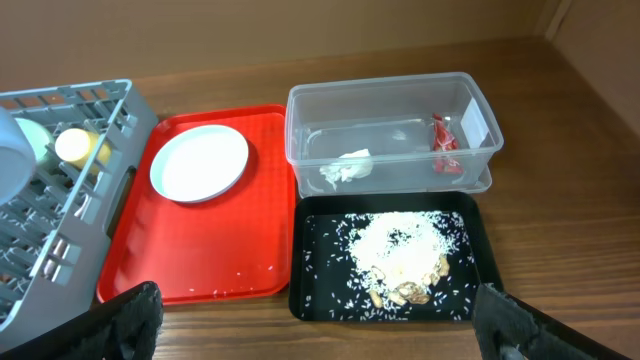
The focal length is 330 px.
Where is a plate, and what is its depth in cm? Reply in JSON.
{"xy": [198, 164], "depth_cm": 61.0}
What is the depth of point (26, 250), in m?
0.53
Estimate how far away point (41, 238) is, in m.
0.53
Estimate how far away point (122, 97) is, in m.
0.67
